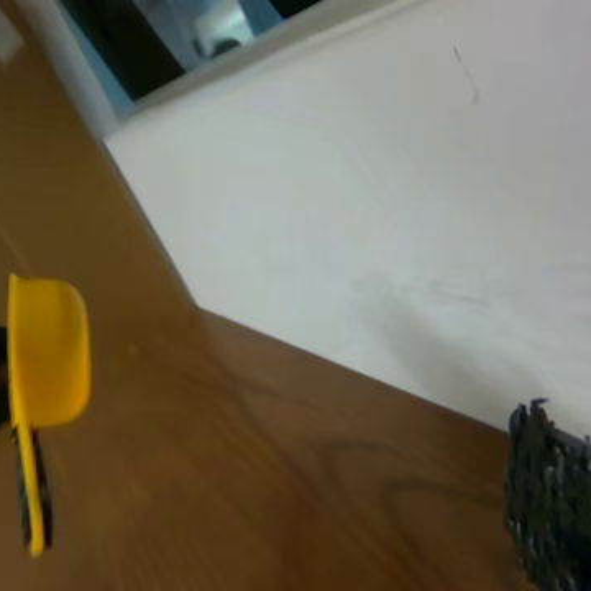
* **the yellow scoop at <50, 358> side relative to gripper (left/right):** Left
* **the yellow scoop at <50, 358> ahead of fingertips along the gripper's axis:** 9.6 cm
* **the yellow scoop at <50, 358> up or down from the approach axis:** Down
